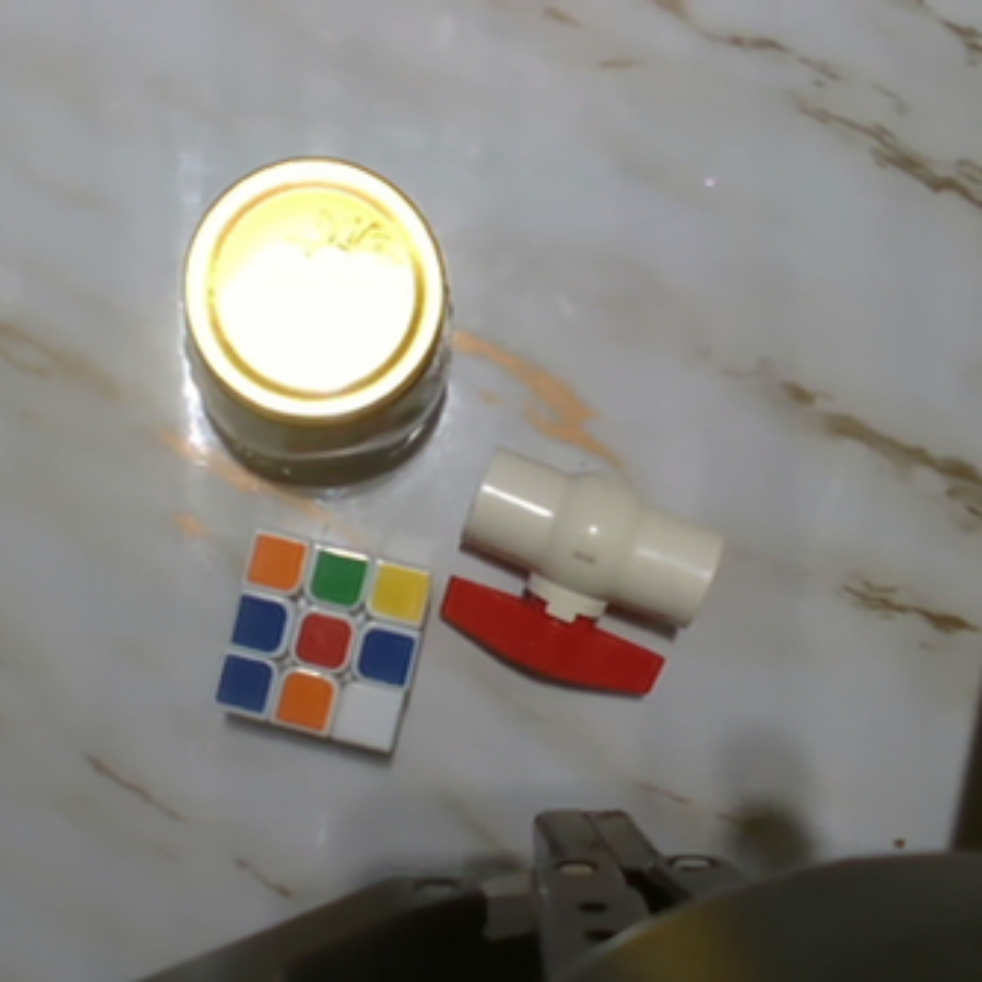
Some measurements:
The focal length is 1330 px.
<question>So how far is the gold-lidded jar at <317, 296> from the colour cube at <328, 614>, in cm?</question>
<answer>9.2 centimeters</answer>
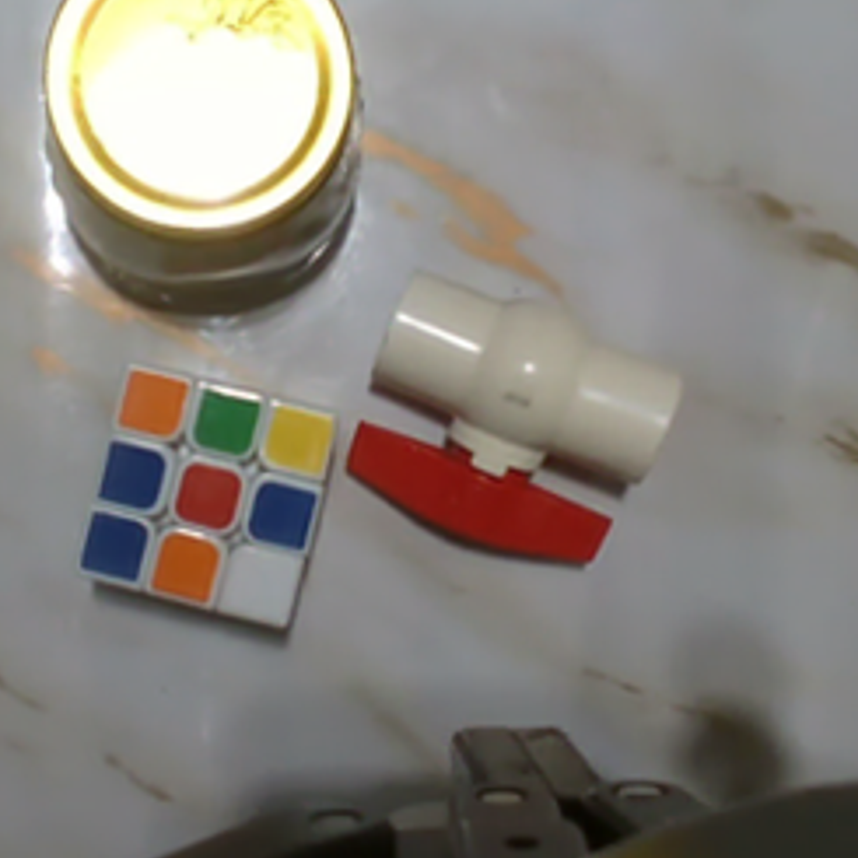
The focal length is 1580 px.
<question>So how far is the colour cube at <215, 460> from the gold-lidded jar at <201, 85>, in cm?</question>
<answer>9.1 centimeters</answer>
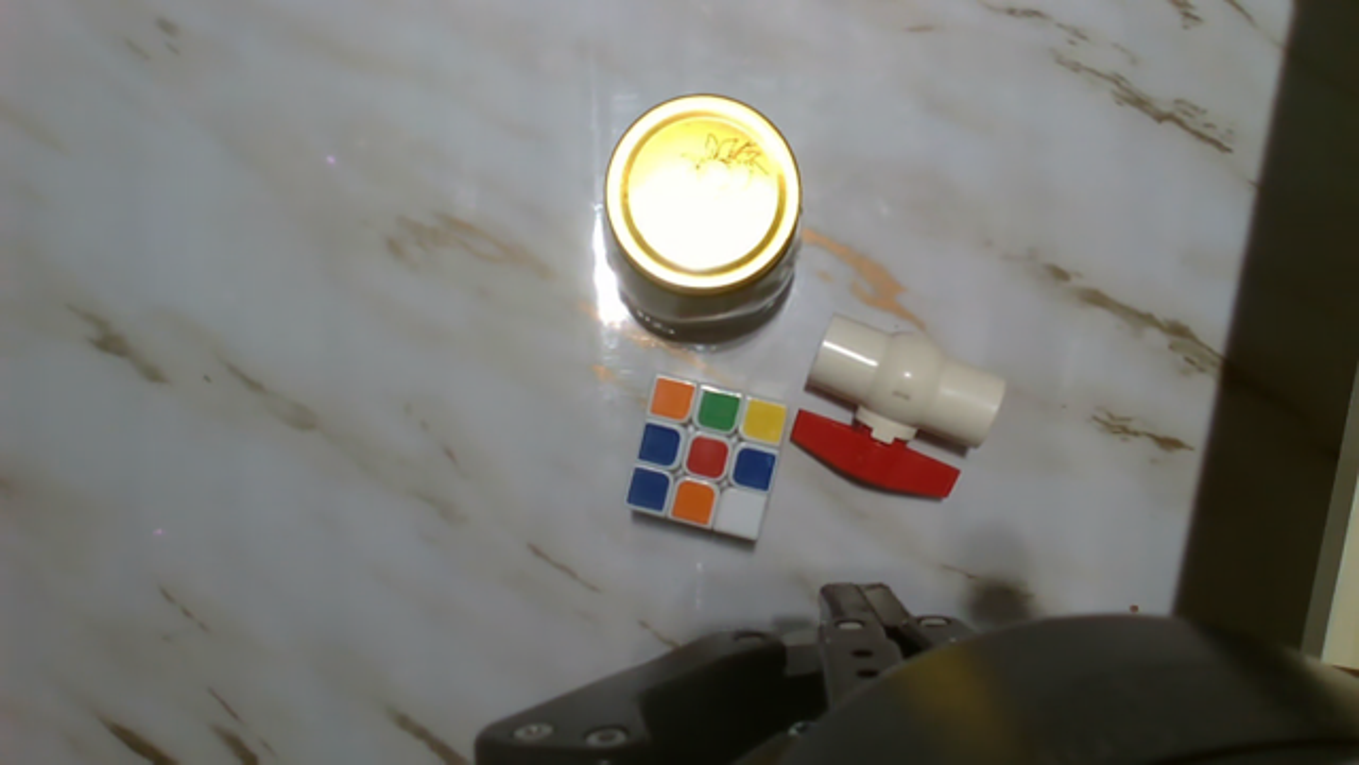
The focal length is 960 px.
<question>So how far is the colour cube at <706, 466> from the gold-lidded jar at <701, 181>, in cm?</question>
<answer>10.8 centimeters</answer>
